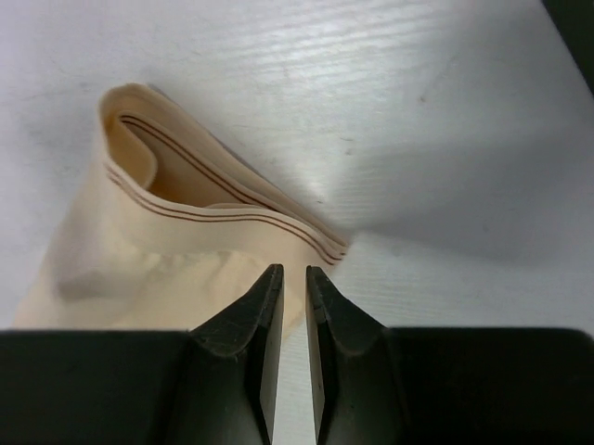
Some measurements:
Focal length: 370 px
- Estimate how far the cloth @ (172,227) sits to the left or right of the gripper tips. Use mm.
- 52 mm left or so.
